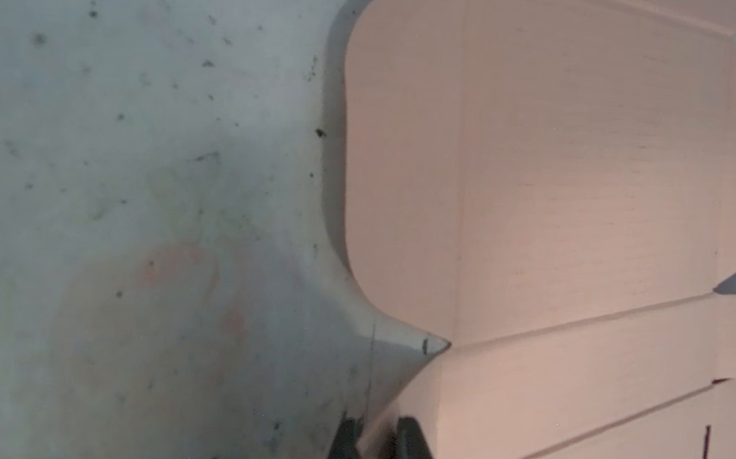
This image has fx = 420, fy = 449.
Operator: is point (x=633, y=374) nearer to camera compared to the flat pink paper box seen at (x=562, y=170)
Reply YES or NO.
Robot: NO
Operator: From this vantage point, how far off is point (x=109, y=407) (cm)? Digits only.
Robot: 8.8
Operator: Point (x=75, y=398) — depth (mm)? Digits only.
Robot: 85
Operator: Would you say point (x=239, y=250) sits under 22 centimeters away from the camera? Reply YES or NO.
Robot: YES
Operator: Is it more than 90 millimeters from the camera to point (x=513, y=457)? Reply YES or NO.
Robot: YES
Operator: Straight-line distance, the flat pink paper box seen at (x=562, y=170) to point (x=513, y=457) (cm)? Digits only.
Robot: 8.4
